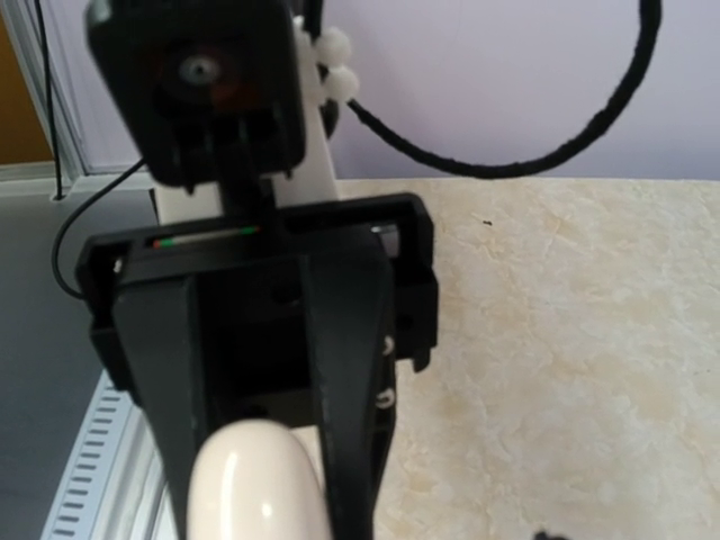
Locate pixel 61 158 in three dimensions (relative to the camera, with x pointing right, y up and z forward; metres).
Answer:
(-0.382, 0.146, 0.693)

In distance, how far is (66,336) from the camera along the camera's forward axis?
510mm

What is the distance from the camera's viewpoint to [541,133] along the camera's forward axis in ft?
2.23

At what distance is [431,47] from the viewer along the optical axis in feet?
2.02

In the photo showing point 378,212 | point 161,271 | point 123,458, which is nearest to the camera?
point 161,271

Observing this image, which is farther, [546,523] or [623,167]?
[623,167]

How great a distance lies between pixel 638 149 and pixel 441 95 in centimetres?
26.9

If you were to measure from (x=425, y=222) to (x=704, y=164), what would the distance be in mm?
712

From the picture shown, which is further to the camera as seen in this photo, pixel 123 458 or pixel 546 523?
pixel 123 458

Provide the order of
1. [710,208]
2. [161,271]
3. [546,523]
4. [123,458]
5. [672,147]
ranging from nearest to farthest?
1. [161,271]
2. [546,523]
3. [123,458]
4. [710,208]
5. [672,147]

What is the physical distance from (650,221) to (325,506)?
1.998 feet

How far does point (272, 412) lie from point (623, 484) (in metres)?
0.32

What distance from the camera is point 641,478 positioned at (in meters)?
0.38

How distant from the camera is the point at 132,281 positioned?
0.14 meters

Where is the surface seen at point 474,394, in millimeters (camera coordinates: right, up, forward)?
(95, -98, 445)

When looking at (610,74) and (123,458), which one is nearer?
(123,458)

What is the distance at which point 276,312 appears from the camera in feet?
0.48

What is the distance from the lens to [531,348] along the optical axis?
476 mm

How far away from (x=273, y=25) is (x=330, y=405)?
0.07 metres

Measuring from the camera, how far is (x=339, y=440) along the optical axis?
4.48 inches

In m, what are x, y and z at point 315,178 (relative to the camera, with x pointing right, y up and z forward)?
(-0.011, 0.026, 0.160)

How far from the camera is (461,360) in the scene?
47.1 centimetres

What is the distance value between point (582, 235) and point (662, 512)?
1.004ft
